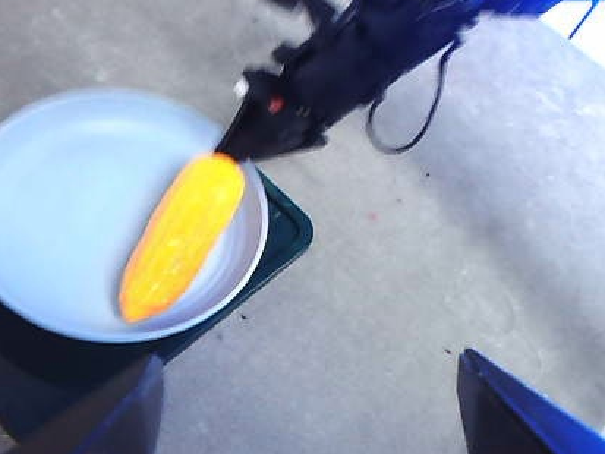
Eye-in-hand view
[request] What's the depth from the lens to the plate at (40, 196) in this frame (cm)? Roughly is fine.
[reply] About 49 cm.
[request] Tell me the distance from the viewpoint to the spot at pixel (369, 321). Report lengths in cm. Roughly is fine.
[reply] About 53 cm.
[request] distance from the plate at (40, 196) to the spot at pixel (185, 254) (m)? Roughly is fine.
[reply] About 0.12 m.
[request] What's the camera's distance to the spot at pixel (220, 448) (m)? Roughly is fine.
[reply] About 0.44 m.
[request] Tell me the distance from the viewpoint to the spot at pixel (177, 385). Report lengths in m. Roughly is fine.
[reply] About 0.45 m.
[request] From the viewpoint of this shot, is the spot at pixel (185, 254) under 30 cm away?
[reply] No.
